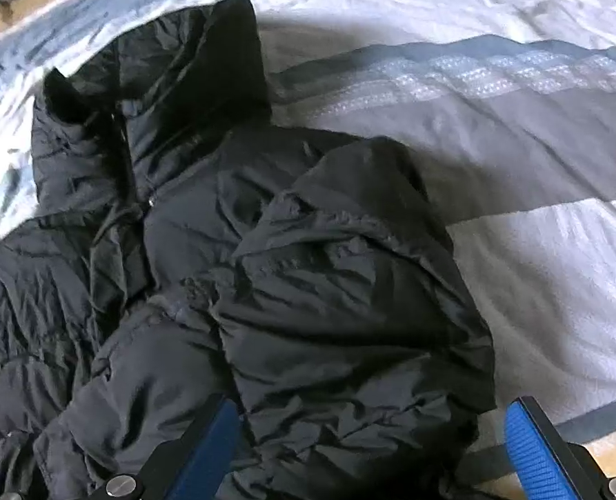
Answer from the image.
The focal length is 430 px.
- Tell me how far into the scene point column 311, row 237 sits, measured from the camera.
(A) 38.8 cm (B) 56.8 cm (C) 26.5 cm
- C
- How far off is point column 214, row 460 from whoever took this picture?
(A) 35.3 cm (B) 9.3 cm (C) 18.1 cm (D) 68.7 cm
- B
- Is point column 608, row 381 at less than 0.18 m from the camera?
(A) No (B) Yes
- A
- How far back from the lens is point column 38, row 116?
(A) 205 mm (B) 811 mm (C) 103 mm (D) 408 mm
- D
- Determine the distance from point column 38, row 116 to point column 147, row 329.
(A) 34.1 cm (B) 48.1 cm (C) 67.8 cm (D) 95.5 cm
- A
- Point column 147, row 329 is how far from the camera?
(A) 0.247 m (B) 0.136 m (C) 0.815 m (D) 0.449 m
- A
